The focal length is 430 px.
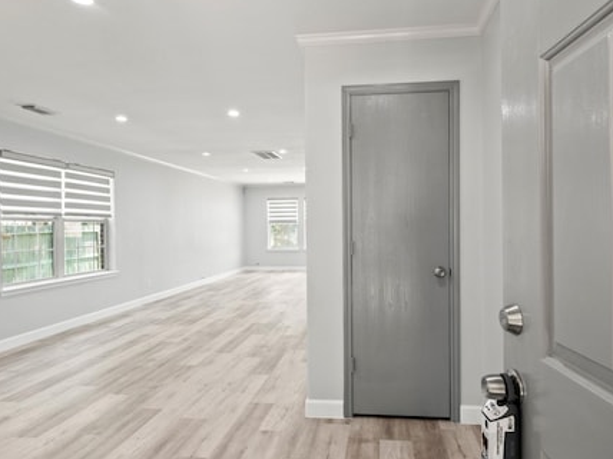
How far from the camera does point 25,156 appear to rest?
5.18 metres

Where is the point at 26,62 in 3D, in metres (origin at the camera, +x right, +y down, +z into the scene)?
(-2.01, -1.22, 3.24)

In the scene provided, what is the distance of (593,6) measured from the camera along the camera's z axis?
20.6 inches

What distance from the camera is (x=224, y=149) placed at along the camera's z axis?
6939 millimetres

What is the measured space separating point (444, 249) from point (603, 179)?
90.0 inches

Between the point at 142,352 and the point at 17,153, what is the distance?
266 centimetres

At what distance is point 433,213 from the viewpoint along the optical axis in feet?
8.97

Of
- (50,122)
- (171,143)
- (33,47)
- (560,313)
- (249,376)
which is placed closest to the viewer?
(560,313)

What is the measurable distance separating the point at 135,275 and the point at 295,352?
3.91 meters

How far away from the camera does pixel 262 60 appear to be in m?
3.18

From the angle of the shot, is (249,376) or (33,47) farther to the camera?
(249,376)

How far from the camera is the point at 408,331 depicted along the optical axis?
2797mm

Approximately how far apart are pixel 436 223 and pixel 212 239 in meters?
8.17

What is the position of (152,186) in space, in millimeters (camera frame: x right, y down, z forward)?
(-2693, -769, 7831)

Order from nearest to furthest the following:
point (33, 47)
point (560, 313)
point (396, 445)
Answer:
point (560, 313)
point (396, 445)
point (33, 47)

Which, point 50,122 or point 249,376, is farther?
point 50,122

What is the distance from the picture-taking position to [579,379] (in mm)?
581

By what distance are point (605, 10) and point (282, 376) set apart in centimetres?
365

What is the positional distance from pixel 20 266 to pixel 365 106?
4.63 metres

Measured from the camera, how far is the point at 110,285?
6.69m

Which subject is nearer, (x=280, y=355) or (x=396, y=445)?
(x=396, y=445)

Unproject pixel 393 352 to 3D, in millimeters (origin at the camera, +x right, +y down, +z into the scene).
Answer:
(576, 807, 2815)

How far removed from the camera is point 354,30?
2685mm
